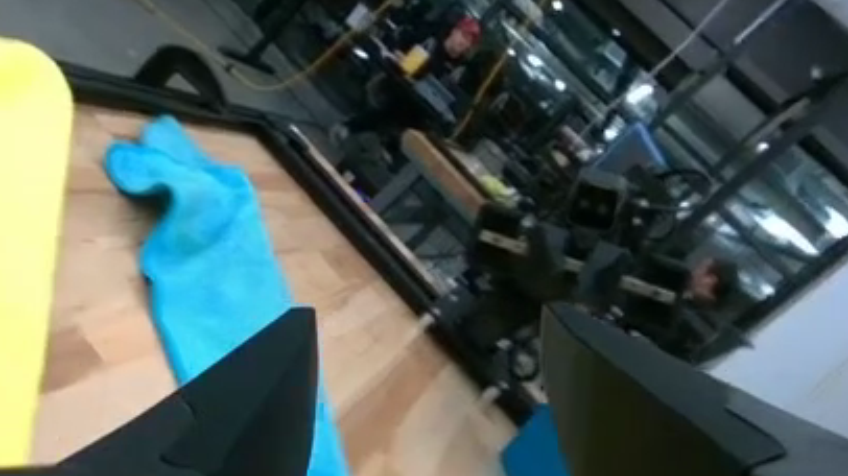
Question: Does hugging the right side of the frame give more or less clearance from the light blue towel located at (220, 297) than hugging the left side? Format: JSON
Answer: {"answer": "more"}

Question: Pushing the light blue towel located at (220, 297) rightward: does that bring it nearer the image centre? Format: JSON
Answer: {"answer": "yes"}

